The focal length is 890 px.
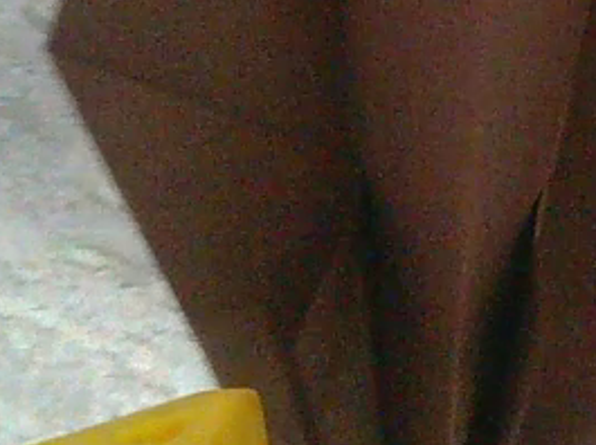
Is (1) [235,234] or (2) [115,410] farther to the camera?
(2) [115,410]

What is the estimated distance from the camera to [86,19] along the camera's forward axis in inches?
4.70

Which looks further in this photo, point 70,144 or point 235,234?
point 70,144

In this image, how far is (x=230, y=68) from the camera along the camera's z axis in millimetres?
123

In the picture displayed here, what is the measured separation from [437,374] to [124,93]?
55 mm

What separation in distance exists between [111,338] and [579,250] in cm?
7.9

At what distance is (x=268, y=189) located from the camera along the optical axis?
124 mm

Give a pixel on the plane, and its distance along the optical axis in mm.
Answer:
(457, 16), 103 mm

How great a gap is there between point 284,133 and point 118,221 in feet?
0.135

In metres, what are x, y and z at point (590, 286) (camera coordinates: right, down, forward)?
(0.040, 0.009, 0.119)

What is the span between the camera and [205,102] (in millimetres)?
123

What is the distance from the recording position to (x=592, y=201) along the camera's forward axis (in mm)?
121

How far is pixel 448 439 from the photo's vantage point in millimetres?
114

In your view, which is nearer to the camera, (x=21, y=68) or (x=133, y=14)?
(x=133, y=14)

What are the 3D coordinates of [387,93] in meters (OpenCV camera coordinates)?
(0.012, -0.017, 0.117)

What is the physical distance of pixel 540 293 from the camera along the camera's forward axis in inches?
4.74

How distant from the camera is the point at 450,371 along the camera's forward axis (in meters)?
0.113
